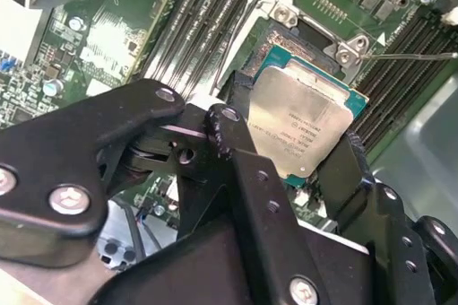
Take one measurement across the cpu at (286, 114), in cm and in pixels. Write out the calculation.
Physical size: about 4.3 cm
Edge pixels: (250, 92), (335, 144)
Size in the image = sqrt((335 - 250)^2 + (144 - 92)^2) = 100 px
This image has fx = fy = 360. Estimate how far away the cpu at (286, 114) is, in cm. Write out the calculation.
Depth = focal length * physical size / size in the image = 360 * 4.3 / 100 = 15.5 cm
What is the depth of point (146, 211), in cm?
26.2
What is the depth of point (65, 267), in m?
0.061
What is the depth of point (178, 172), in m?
0.108
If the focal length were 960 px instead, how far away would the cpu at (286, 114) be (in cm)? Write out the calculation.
Depth = focal length * physical size / size in the image = 960 * 4.3 / 100 = 41.3 cm
